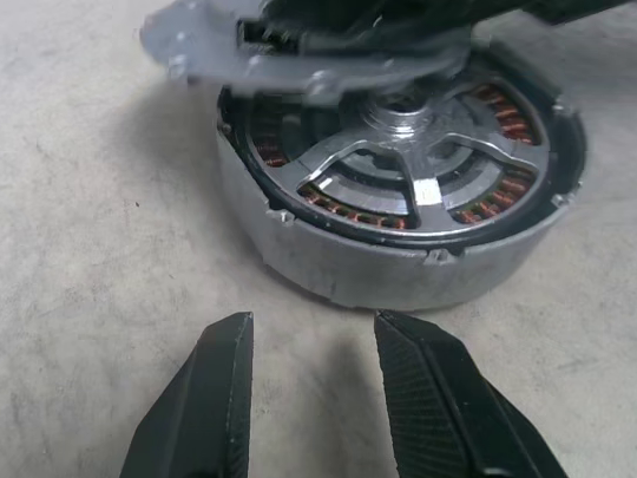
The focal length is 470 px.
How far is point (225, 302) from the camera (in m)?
0.116
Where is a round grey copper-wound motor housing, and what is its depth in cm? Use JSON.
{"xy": [332, 229], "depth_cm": 9.7}
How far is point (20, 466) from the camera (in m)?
0.095
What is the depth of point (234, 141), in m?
0.111
